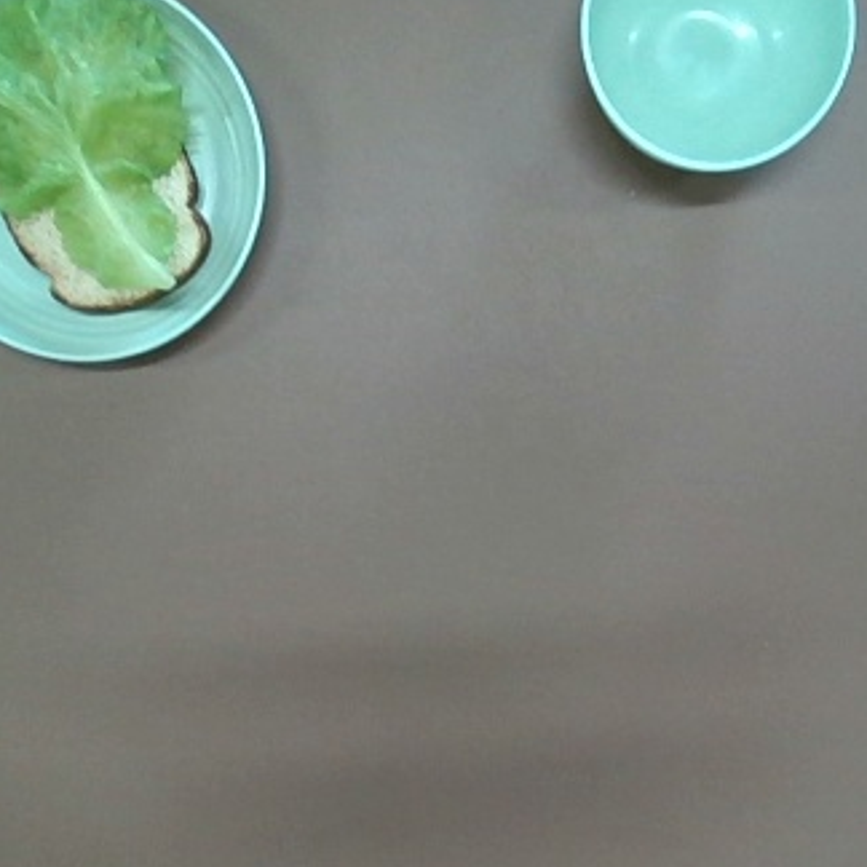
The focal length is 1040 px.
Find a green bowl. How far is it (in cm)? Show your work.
Location: (715, 25)
Endpoints: (582, 48), (852, 48)
Size in pixels = 852 − 582 = 270 px
Actual size ≈ 13.6 cm
Distance from the camera = focal length × actual size / size in pixels = 1040 × 13.6 / 270 = 52.4 cm
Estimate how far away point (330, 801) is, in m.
0.62
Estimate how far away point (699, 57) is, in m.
0.55
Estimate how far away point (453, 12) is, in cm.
54.8
